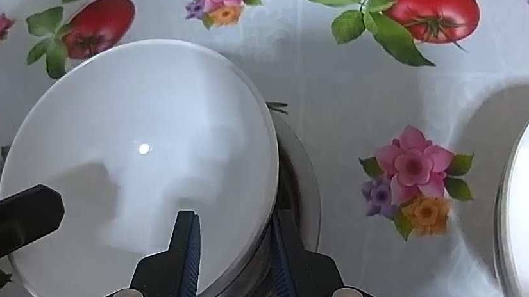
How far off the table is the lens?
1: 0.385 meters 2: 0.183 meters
2
